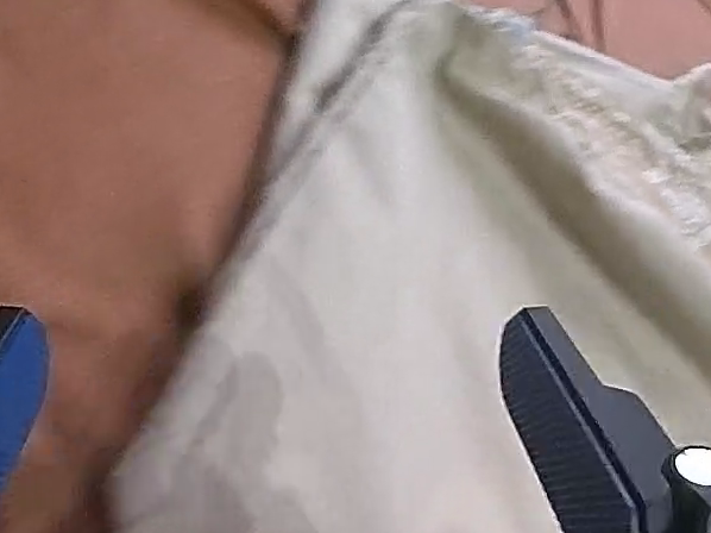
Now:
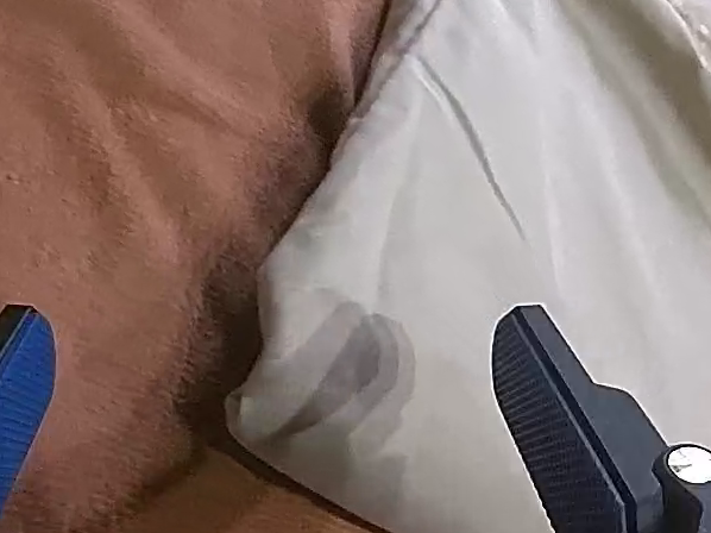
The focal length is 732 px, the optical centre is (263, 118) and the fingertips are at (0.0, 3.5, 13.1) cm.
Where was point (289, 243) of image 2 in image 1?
[154, 425]
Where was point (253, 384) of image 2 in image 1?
out of view
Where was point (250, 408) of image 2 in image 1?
out of view
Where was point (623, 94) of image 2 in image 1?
[518, 229]
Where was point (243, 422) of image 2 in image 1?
out of view
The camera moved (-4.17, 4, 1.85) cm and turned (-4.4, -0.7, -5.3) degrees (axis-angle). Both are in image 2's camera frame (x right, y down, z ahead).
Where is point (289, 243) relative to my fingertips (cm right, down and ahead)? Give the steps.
Match in image 1: (154, 425)
Lens distortion: too large to triangulate
Estimated depth: about 15.4 cm
Right of the camera = (x - centre x) * depth / focal length = (289 - 263) * 15.4 / 732 = 0.5 cm
Down from the camera = (y - centre y) * depth / focal length = (243 - 118) * 15.4 / 732 = 2.6 cm
From the fingertips = (right, down, depth) - fingertips = (0.5, 2.6, 15.4) - (0.0, 3.5, 13.1) = (0.5, -0.9, 2.3) cm
Is that point where the fingertips would close? no
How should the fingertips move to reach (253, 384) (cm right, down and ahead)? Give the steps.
Match in image 1: out of view, so can't triangulate
Estimated depth: about 13.6 cm
Right of the camera: about -0.2 cm
Down from the camera: about 5.2 cm
From the fingertips = (right, down, depth) - fingertips = (-0.2, 5.2, 13.6) - (0.0, 3.5, 13.1) = (-0.2, 1.7, 0.5) cm
Is that point where the fingertips would close? maybe
